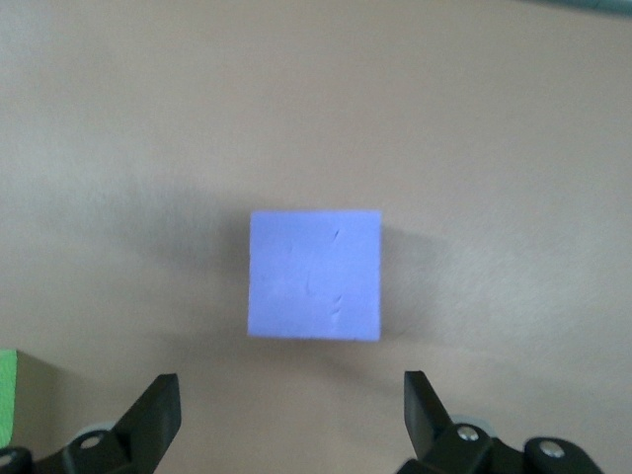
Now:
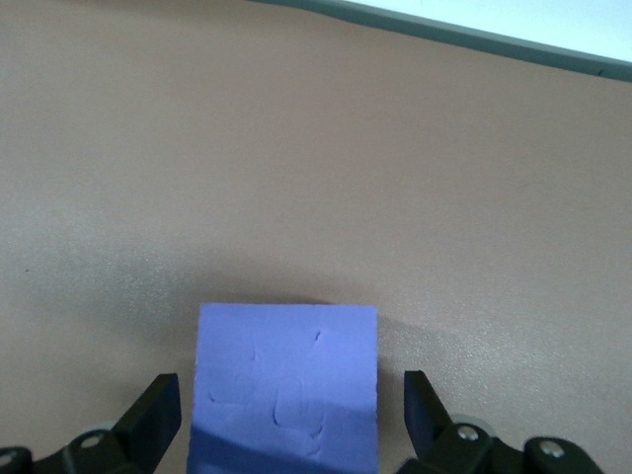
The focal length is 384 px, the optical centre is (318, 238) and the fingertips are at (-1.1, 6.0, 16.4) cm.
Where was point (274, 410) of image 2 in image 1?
[307, 283]
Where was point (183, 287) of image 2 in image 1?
[228, 206]
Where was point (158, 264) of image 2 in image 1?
[207, 188]
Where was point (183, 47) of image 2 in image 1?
out of view
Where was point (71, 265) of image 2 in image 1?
[136, 193]
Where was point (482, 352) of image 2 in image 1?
[467, 253]
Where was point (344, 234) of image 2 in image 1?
[356, 160]
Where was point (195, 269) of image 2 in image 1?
[237, 191]
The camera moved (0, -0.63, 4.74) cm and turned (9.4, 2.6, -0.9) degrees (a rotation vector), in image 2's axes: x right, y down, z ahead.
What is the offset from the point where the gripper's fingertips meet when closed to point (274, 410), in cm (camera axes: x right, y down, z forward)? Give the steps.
Match in image 1: (307, 283)
Lens distortion: small
Corrected for the turn = (307, 283) rotated by (-9.4, -2.6, 0.9) degrees = (288, 349)
Parallax in y = 349 - 410 = -61 px
Pixels from centre = 349 - 238 = 111 px
Depth = (focal length * move down - pixels from centre * move ahead) / parallax = (384 * (-0.63) - 111 * 4.74) / (-61) = (-241.92 - 526.14) / (-61) = -768.06 / (-61) = 12.6 cm
Right of the camera = (x - centre x) * depth / focal length = (274 - 318) * 12.6 / 384 = -1.4 cm
Down from the camera = (y - centre y) * depth / focal length = (410 - 238) * 12.6 / 384 = 5.6 cm
Offset = (right, down, depth) - fingertips = (-1.4, 5.6, 12.6) - (-1.1, 6.0, 16.4) = (-0.3, -0.4, -3.8) cm
Between the fingers? maybe
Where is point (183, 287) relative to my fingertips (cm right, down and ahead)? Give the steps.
Match in image 1: (228, 206)
Lens distortion: small
Corrected for the turn = (228, 206) rotated by (-9.4, -2.6, 0.9) degrees = (209, 268)
Parallax in x = 209 - 183 = 26 px
Pixels from centre = 209 - 318 = -109 px
Depth = (focal length * move right - pixels from centre * move ahead) / parallax = (384 * 0 - (-109) * 4.74) / 26 = (0 - (-516.66)) / 26 = 516.66 / 26 = 19.9 cm
Right of the camera = (x - centre x) * depth / focal length = (183 - 318) * 19.9 / 384 = -7.0 cm
Down from the camera = (y - centre y) * depth / focal length = (287 - 238) * 19.9 / 384 = 2.5 cm
Offset = (right, down, depth) - fingertips = (-7.0, 2.5, 19.9) - (-1.1, 6.0, 16.4) = (-5.9, -3.5, 3.5) cm
Between the fingers? no
